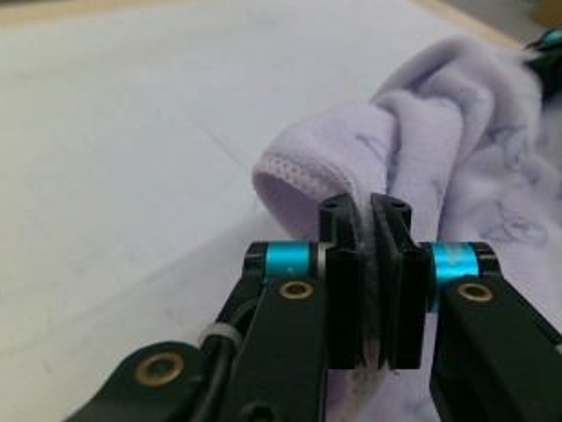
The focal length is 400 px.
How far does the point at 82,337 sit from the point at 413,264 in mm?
136

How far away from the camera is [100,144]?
227 millimetres

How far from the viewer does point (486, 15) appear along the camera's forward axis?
222.8cm

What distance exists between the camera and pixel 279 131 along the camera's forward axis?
0.253 meters

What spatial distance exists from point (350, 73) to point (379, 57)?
4.7cm

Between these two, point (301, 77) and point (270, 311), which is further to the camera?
point (301, 77)

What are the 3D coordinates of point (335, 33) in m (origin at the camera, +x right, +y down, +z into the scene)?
(0.050, -0.162, 0.356)

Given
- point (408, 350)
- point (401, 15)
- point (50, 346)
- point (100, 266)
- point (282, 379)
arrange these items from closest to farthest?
point (282, 379), point (408, 350), point (50, 346), point (100, 266), point (401, 15)

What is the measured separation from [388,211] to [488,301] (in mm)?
33

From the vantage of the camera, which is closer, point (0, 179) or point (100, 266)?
point (100, 266)

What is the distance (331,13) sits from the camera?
38.3cm

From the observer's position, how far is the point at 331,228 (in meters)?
0.094

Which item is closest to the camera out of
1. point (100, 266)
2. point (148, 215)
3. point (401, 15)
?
point (100, 266)

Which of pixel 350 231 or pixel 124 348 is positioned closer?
pixel 350 231

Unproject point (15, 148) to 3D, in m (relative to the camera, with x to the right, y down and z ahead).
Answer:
(-0.136, -0.033, 0.218)

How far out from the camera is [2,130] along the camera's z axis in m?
0.225

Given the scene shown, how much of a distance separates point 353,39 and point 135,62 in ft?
0.621

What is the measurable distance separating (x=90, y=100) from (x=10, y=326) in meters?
0.143

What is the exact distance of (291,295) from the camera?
7.1 centimetres

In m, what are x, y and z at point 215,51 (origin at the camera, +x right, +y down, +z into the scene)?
(-0.049, -0.122, 0.307)

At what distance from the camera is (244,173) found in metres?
0.226

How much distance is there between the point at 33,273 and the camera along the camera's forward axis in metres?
0.173
